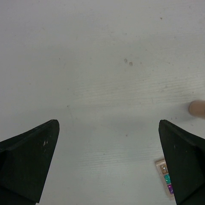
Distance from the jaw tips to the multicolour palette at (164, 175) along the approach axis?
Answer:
10 millimeters forward.
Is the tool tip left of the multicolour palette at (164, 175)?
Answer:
yes
